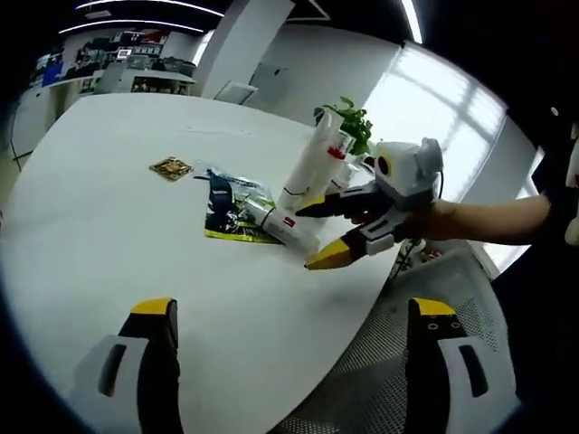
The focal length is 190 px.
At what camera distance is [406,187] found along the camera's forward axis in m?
0.18

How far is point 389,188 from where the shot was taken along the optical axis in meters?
0.21

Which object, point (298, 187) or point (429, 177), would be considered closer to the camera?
point (429, 177)

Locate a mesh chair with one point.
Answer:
(380, 361)

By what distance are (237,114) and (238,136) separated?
0.37 meters

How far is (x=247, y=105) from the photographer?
10.779 feet

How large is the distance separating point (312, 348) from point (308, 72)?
11.195 ft

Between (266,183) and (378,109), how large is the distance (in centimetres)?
253.8

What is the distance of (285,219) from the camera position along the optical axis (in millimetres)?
267

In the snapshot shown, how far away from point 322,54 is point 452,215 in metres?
3.36

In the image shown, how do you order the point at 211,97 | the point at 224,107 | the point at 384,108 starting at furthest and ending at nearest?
the point at 211,97 > the point at 384,108 > the point at 224,107

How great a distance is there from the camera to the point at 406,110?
6.291 ft

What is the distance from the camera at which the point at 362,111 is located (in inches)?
41.09

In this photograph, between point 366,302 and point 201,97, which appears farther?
point 201,97

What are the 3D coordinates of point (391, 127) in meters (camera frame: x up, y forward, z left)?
(1.177, 2.108, -1.293)

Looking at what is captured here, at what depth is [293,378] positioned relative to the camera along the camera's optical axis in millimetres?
133

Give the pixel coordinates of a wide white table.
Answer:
[109,235]

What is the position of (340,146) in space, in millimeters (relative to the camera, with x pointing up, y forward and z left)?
(126, 322, -84)

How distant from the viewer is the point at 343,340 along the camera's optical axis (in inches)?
7.45
